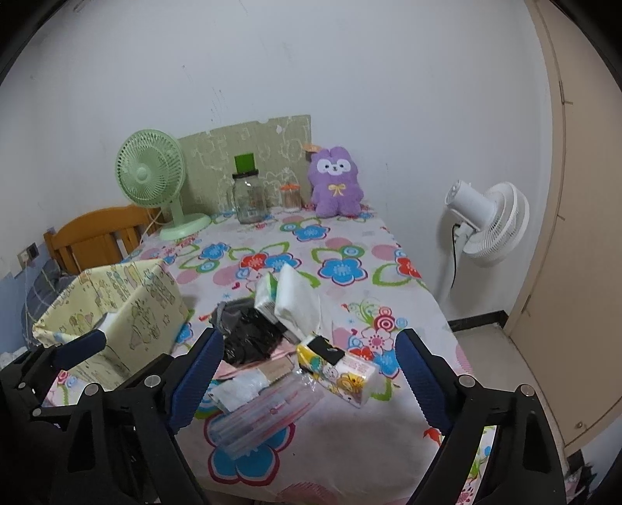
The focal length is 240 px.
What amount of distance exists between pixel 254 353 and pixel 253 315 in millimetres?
44

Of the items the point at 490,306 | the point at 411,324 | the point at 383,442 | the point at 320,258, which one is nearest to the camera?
the point at 383,442

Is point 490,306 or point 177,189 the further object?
point 490,306

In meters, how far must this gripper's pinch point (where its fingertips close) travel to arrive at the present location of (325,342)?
0.09

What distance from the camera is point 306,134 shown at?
640 mm

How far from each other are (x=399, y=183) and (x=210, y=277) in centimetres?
63.4

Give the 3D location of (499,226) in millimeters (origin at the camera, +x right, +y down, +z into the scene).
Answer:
(526, -111, 501)

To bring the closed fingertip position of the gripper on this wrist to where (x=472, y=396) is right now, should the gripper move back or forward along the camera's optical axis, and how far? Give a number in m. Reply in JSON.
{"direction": "back", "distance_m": 0.072}

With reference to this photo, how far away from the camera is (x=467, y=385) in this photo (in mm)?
62

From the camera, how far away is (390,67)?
0.51 meters

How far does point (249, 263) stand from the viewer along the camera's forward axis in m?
0.45

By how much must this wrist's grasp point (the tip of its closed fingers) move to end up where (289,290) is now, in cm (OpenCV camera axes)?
(-2.0, -1.4, 9.5)

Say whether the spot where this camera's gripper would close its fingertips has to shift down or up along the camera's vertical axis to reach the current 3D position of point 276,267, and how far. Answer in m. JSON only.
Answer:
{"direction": "up", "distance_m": 0.035}

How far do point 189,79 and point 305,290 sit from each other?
0.78 m

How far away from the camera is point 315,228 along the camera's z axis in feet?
1.82

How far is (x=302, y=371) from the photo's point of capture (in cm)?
22.6

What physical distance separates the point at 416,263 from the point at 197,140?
903mm

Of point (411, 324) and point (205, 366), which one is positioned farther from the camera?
point (411, 324)

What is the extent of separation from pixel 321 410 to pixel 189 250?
47.8cm

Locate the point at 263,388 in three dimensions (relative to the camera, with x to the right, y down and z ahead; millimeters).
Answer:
(-45, 120, 212)

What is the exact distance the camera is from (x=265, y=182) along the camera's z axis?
0.71m

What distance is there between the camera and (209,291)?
14.77 inches

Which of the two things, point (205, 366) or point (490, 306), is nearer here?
point (205, 366)

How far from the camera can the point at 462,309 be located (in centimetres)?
100.5

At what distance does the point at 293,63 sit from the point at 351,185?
0.43 meters

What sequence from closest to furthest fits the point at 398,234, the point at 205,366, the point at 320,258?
the point at 205,366 → the point at 320,258 → the point at 398,234

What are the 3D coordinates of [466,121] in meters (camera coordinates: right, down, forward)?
(0.543, -0.498, 0.578)
